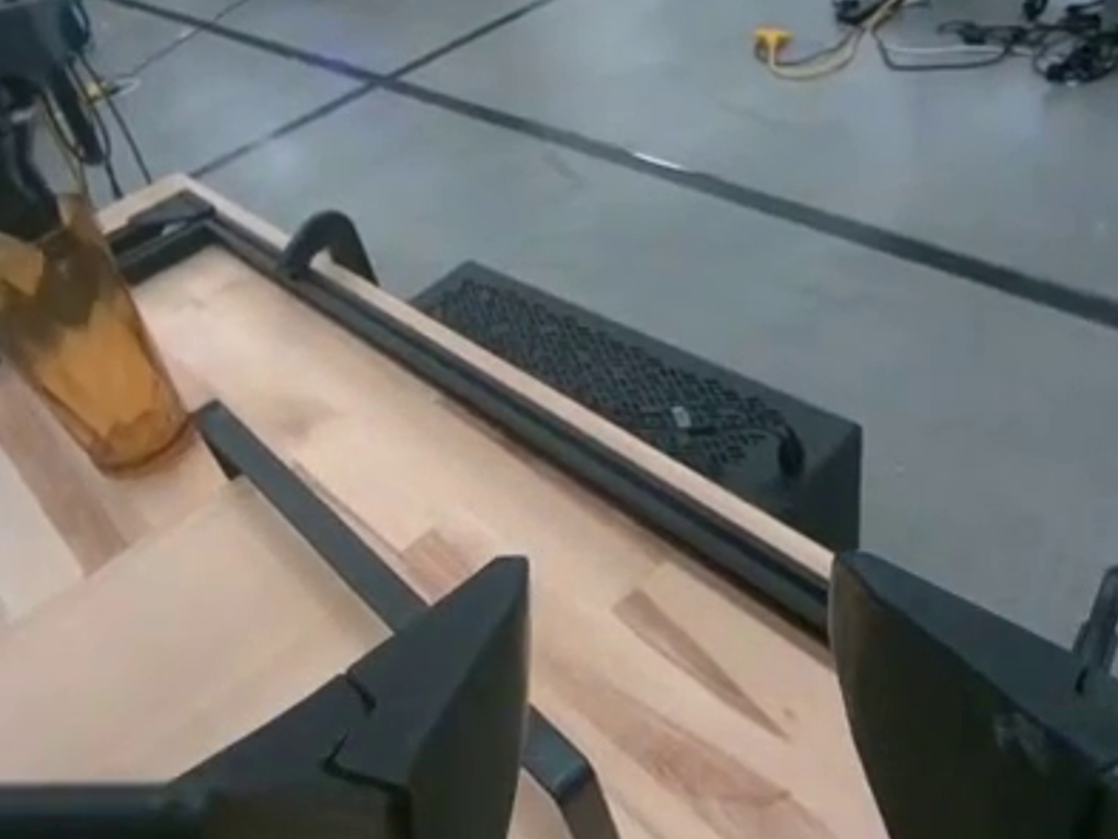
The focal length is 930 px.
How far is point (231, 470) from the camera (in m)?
0.340
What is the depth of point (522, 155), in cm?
274.8
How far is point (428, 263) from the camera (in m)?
2.395
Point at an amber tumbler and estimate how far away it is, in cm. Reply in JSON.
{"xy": [41, 294], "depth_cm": 51.8}
